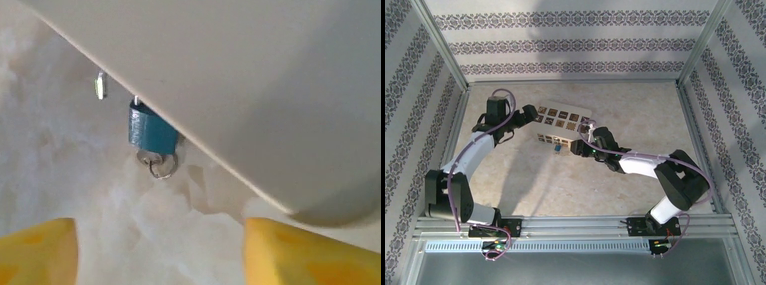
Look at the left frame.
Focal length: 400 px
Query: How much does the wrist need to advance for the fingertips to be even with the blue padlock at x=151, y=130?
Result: 0.094 meters
